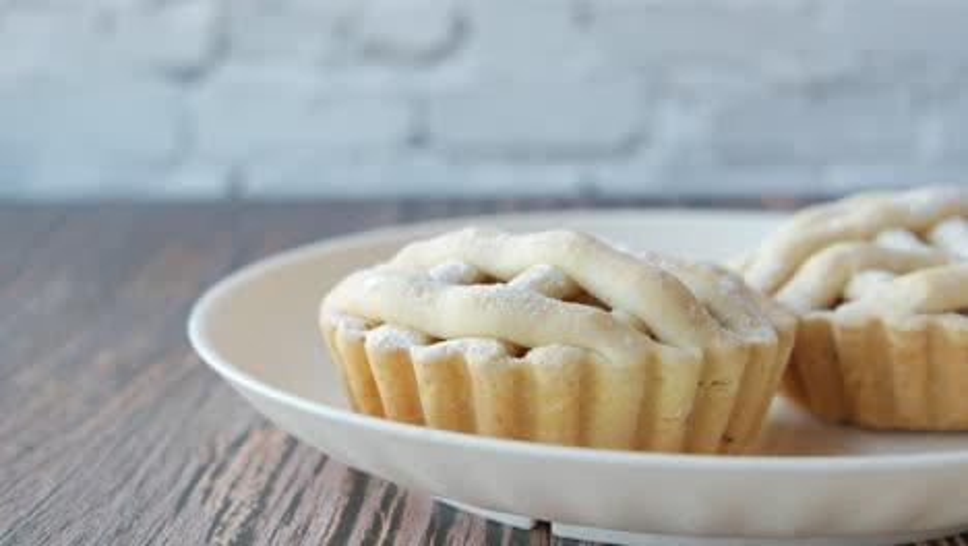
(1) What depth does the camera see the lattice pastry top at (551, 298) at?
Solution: Maybe 359 mm.
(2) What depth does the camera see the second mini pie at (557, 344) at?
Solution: Maybe 354 mm.
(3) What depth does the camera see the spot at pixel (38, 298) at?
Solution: Maybe 537 mm.
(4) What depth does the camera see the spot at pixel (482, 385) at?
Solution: Maybe 355 mm.
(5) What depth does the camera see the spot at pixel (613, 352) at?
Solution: Maybe 353 mm.
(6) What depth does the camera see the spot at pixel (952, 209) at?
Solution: Maybe 432 mm.
